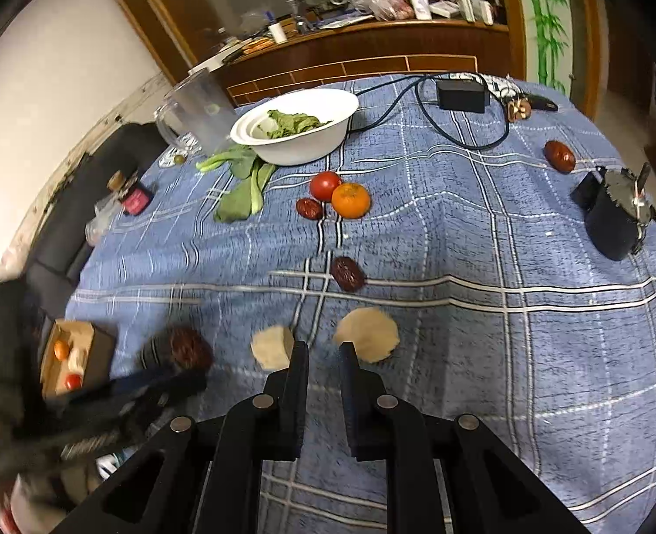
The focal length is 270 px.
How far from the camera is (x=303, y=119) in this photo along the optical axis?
0.29 metres

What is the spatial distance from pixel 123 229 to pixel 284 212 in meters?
0.36

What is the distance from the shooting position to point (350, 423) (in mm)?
71

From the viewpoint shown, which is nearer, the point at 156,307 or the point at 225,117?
the point at 156,307

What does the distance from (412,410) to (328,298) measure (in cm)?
12.8

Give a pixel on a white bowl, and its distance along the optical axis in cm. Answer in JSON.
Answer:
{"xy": [305, 146], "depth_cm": 25.8}

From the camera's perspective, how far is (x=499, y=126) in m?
0.25

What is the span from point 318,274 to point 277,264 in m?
0.04

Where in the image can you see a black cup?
(613, 222)

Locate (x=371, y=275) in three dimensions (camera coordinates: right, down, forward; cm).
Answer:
(3.2, 0.6, 19.3)

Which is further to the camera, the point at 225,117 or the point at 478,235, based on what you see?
the point at 225,117

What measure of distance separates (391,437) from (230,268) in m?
0.21

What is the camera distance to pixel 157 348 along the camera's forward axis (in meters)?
0.21

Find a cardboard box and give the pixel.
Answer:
(73, 354)

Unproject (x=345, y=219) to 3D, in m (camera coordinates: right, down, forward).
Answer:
(0.015, -0.041, 0.230)

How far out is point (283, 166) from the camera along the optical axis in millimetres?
305

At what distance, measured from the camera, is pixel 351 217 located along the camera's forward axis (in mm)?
224

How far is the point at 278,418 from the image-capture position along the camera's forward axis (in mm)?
72

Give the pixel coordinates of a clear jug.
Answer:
(193, 109)

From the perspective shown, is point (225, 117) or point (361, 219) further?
point (225, 117)

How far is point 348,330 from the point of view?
147 mm
